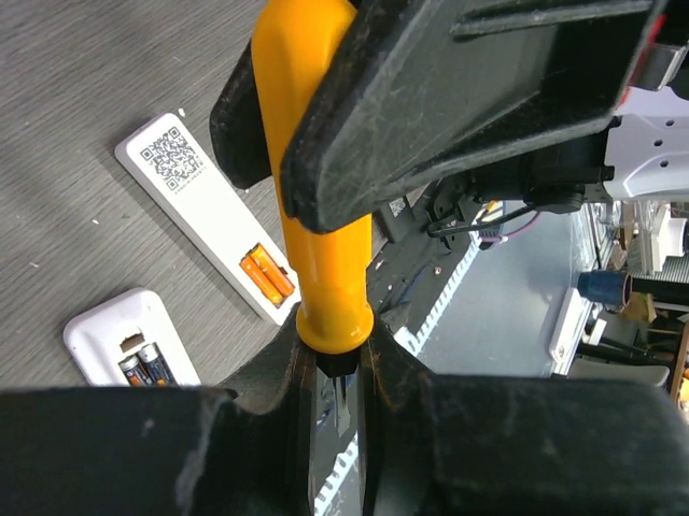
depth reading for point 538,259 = 0.670 meters
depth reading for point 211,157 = 0.264 meters
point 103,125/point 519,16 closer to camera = point 519,16
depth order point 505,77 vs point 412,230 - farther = point 412,230
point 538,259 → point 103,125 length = 0.630 meters
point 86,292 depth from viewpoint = 0.220 meters
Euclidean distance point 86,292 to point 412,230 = 0.289 meters
